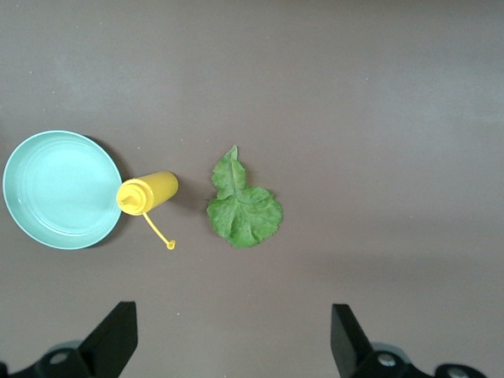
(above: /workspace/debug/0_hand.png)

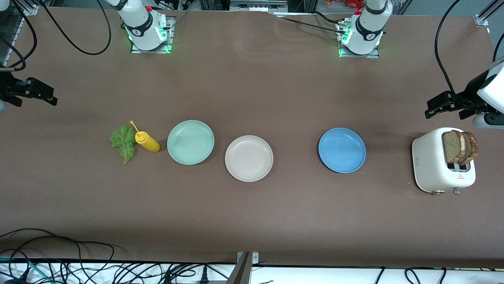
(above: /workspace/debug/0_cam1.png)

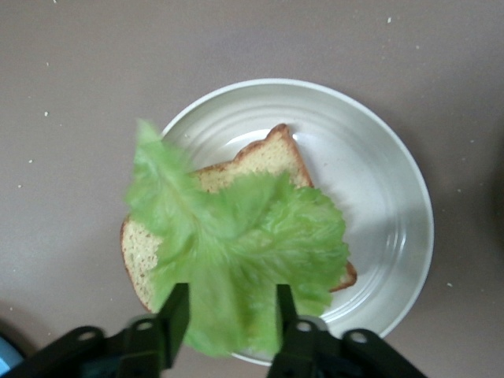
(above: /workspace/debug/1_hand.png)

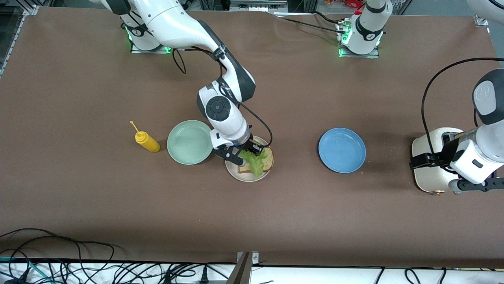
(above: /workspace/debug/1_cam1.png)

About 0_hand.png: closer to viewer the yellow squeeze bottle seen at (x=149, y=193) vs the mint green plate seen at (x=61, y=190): the yellow squeeze bottle
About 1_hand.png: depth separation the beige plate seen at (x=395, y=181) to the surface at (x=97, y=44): 50mm
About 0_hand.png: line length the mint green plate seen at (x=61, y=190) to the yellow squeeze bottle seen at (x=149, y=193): 235mm
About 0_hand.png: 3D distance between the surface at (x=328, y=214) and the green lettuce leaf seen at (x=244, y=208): 145mm
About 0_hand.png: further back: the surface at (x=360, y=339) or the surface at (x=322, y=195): the surface at (x=322, y=195)
